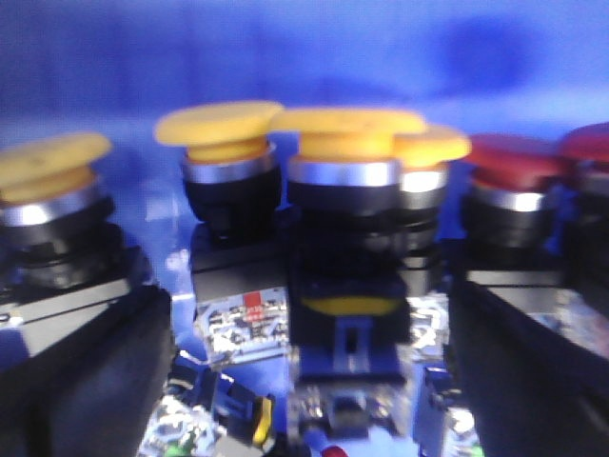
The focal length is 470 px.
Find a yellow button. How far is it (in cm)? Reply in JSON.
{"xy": [41, 170], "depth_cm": 12.0}
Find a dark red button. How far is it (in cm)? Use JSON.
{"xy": [520, 164], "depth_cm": 13.9}
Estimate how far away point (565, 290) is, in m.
0.149
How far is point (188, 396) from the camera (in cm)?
15.1
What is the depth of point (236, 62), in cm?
14.9
